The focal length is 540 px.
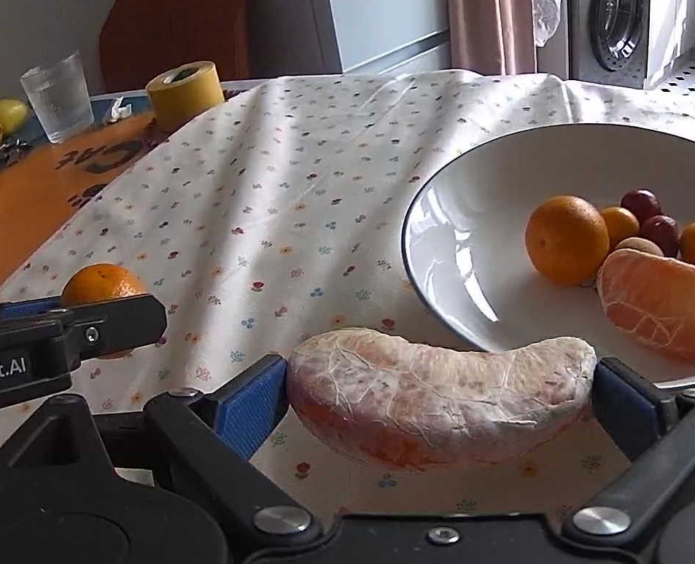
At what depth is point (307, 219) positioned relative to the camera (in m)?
0.355

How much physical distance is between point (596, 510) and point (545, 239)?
0.670ft

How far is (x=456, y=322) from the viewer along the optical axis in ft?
0.698

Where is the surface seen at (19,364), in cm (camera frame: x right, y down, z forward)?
(-8.8, 2.3, 12.4)

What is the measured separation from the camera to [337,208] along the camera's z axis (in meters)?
0.357

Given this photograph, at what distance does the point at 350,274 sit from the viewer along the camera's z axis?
0.988 ft

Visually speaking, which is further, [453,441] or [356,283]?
[356,283]

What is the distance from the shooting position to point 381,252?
306 mm

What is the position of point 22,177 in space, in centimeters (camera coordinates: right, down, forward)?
(-39.6, -11.2, 55.9)

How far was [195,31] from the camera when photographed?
104.1 cm

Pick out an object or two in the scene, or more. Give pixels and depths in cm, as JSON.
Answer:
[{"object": "bowl", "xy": [428, 219], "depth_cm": 27.4}, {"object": "peeled pomelo segment", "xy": [443, 398], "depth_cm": 12.2}]

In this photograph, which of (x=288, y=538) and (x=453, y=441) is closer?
(x=288, y=538)

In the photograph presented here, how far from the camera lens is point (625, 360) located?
0.213 m

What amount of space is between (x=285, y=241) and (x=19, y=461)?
273 mm

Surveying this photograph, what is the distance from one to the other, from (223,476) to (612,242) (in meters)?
0.242

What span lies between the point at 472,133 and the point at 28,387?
13.91 inches

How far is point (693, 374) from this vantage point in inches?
7.35

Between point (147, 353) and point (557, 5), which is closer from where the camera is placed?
point (147, 353)
